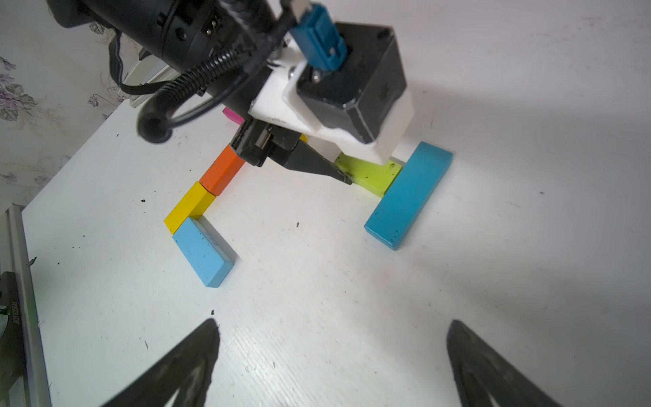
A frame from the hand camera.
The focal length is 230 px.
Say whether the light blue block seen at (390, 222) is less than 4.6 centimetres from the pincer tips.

Nope

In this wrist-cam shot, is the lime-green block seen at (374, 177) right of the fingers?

Yep

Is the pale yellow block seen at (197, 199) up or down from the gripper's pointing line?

Shift down.

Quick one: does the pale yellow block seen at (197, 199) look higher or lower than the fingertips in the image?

In the image, the pale yellow block seen at (197, 199) appears higher than the fingertips.

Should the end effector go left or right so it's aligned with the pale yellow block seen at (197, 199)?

Left!

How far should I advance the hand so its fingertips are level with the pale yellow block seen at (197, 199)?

Around 0.182 metres to go.

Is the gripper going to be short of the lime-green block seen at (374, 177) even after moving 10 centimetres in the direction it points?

Yep

